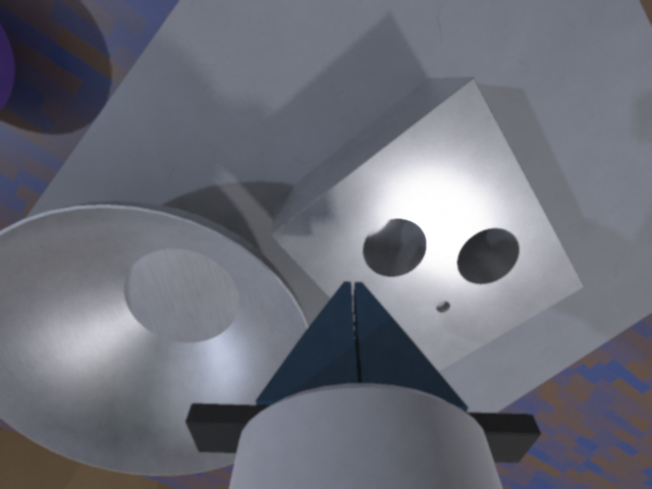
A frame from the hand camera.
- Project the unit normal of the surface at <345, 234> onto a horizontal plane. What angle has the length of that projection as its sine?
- 0°
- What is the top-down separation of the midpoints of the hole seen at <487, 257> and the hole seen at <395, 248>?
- 2 inches
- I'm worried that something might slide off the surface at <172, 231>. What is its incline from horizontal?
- 41°
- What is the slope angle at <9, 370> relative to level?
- 69°
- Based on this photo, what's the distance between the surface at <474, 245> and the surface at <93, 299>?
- 10 inches
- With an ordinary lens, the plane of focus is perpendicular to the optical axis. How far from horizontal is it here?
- 25°
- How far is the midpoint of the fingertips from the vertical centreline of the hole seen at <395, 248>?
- 1 inch
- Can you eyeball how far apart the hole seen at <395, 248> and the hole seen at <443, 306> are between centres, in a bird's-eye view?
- 2 inches
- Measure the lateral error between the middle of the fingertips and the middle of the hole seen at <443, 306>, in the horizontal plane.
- 3 inches
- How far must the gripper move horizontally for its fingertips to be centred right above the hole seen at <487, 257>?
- 3 inches
